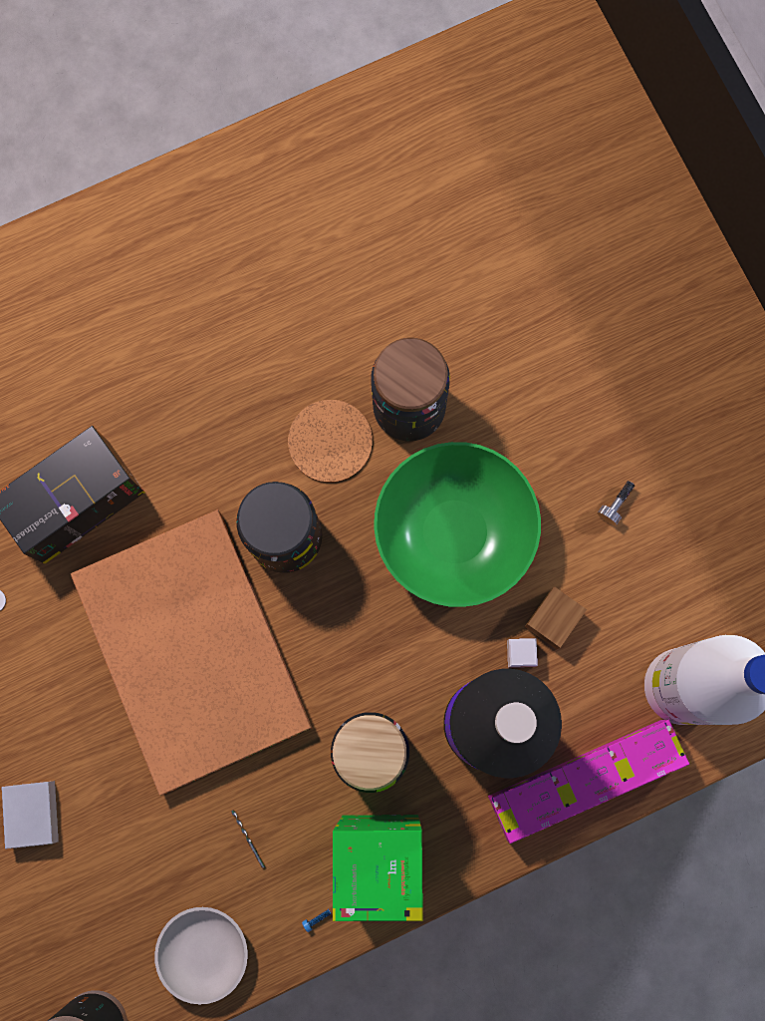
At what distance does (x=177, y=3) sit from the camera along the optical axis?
2.210 m

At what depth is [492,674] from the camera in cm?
103.4

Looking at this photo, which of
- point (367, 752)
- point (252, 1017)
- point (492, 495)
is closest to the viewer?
point (367, 752)

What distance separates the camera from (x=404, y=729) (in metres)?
1.263

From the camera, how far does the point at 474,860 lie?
4.070ft

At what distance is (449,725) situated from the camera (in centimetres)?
111.3

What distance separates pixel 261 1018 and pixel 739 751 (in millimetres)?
1011

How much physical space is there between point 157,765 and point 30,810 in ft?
0.425

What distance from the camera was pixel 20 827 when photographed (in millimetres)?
1227

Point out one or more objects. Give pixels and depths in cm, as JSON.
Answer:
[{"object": "box", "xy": [588, 780], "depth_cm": 121.5}]

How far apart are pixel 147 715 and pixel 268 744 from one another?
122 mm

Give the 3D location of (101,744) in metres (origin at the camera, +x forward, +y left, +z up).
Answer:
(1.264, 0.280, -0.232)

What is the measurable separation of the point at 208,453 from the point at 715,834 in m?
1.105

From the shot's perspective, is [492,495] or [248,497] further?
[492,495]

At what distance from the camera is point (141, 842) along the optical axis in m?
1.247

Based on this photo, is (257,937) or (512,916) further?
(512,916)

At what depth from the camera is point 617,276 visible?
1.339 meters

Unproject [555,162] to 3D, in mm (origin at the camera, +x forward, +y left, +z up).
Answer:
(1361, -185, 373)
